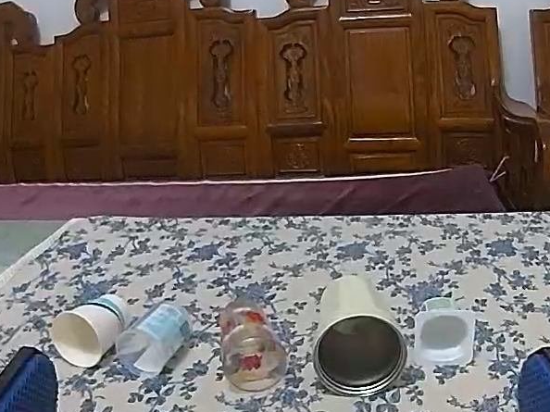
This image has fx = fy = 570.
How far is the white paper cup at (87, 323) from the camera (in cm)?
63.0
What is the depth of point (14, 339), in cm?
66.4
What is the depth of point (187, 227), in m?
1.02
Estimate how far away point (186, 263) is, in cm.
87.3
